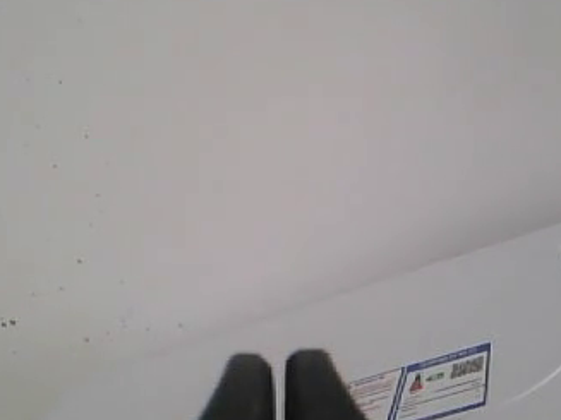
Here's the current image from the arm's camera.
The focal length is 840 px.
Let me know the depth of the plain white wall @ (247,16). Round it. 59 cm
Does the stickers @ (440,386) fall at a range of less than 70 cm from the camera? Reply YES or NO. YES
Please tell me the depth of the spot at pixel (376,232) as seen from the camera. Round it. 62 cm
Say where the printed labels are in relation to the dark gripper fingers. The labels are to the right of the gripper fingers.
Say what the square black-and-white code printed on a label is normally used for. scanning with a phone or reader
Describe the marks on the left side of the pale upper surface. It has small dark specks scattered over it.
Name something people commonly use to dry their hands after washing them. a towel
